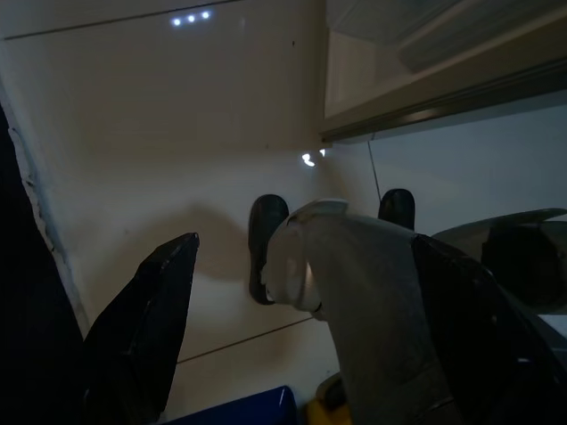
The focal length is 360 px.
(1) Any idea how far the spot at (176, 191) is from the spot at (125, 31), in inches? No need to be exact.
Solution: The distance is about 10 in.
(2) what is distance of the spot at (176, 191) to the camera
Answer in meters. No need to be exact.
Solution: About 0.59 m.
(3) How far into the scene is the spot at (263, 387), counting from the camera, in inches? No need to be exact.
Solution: 25 in or so.
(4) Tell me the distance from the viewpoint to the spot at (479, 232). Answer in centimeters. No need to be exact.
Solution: It's about 36 cm away.
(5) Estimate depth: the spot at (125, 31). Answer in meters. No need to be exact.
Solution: The camera is 0.55 m from the spot at (125, 31).
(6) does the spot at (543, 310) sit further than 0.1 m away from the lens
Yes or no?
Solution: Yes.
